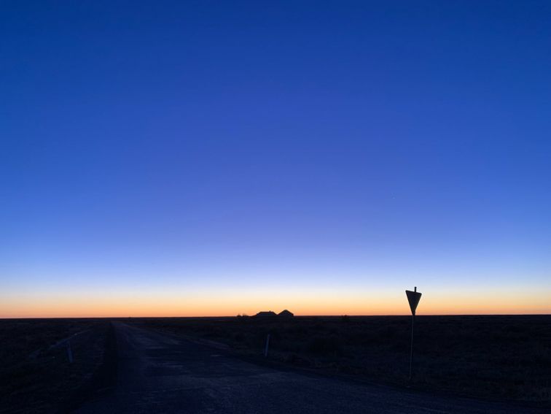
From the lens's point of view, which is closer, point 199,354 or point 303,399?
point 303,399

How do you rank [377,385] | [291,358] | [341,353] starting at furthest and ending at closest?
[341,353] > [291,358] > [377,385]

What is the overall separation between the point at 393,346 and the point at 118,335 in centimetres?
3004

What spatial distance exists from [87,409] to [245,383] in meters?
4.69

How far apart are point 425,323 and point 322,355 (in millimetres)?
42403

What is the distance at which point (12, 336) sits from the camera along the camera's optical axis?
179 ft

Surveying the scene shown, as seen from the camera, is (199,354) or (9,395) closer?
(9,395)

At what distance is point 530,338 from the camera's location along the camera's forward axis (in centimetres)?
3759

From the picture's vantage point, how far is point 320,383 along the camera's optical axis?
44.9 ft

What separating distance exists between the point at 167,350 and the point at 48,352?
9.60 metres

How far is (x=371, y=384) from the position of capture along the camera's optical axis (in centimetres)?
1391

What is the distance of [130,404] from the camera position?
35.3 feet

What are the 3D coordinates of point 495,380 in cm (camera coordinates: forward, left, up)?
(1830, -914, -716)

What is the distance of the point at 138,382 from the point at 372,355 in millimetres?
19716

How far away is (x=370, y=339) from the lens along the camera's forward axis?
4088 cm

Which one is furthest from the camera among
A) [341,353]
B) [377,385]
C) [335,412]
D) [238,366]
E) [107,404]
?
[341,353]

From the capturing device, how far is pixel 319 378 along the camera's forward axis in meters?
15.1

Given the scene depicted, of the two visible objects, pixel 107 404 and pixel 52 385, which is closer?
pixel 107 404

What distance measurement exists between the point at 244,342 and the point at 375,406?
3031 cm

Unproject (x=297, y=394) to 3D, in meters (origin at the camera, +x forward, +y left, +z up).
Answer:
(11.55, -0.56, -4.90)

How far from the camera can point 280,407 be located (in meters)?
9.80

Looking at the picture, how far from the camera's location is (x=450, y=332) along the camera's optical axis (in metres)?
43.3

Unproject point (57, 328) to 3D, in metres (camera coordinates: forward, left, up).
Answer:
(75.81, 37.48, -20.90)
